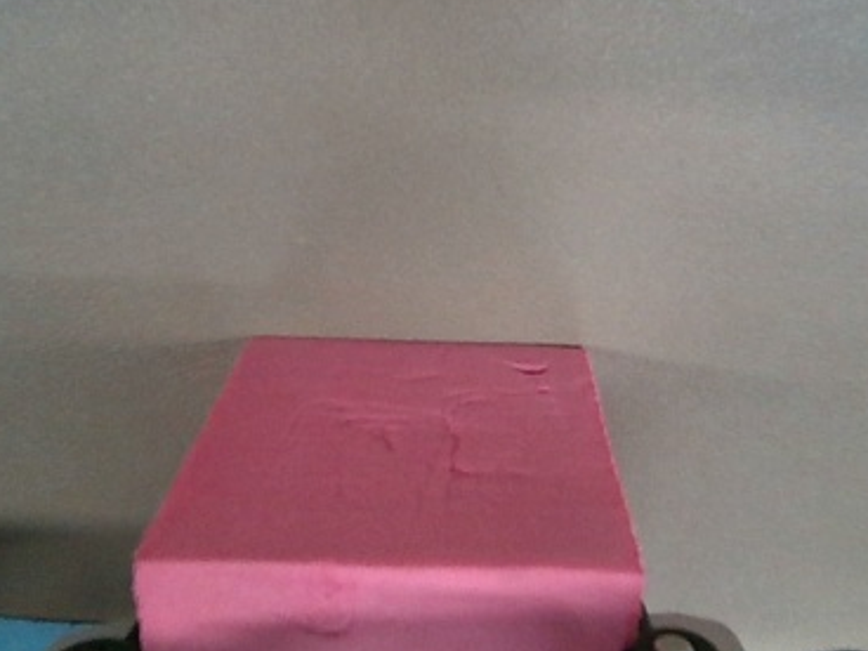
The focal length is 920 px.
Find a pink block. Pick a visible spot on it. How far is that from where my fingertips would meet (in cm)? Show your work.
Where the fingertips would meet: pixel (405, 562), depth ≈ 16.4 cm
Pink block: pixel (390, 574), depth ≈ 10.2 cm
Forward = object depth - fingertip depth = 10.2 - 16.4 = -6.2 cm
Right of the fingertips ≈ 0.2 cm
Down from the fingertips ≈ -2.1 cm
Straight-line distance = √(forward² + right² + down²) = √((-6.2)² + 0.2² + (-2.1)²) = 6.5 cm
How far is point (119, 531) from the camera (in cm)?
17.3
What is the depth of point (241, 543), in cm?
10.5
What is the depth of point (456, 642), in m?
0.106
